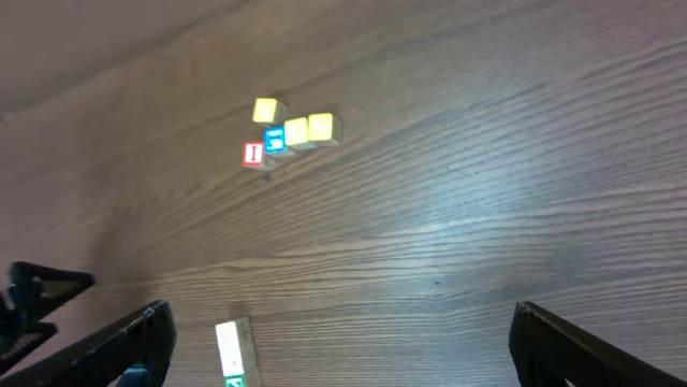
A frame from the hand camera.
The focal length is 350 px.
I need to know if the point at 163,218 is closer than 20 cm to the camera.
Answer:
no
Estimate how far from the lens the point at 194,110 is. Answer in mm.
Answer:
526 mm
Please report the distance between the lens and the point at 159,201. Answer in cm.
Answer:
53.2 cm
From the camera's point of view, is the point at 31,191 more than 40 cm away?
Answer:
yes
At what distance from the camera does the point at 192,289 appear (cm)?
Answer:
48.7 cm
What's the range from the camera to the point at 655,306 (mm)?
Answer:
296 mm
